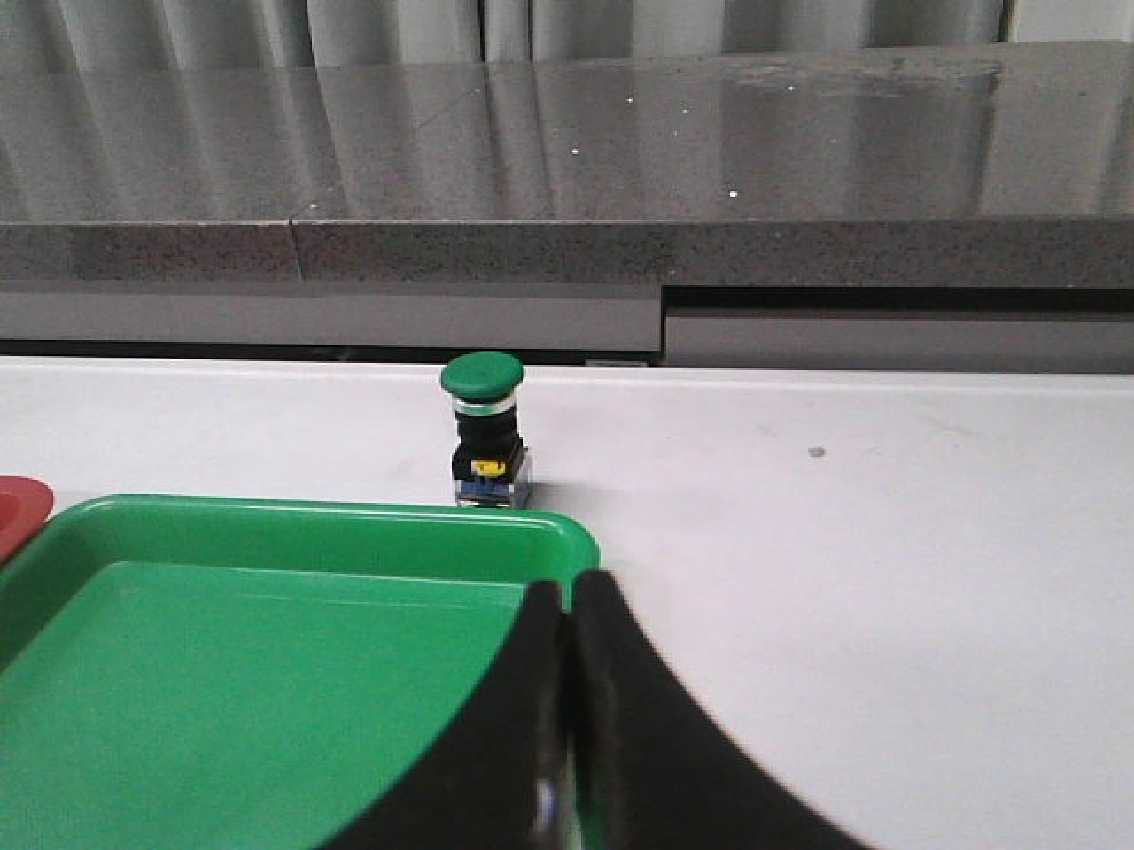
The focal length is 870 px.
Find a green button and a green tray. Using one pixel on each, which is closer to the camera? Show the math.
Green button: pixel (482, 376), depth ≈ 38.8 cm
Green tray: pixel (231, 668), depth ≈ 34.6 cm
Compare the depths: 34.6 < 38.8
Closer: green tray
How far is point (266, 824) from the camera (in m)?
0.28
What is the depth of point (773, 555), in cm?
38.9
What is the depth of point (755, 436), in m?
0.47
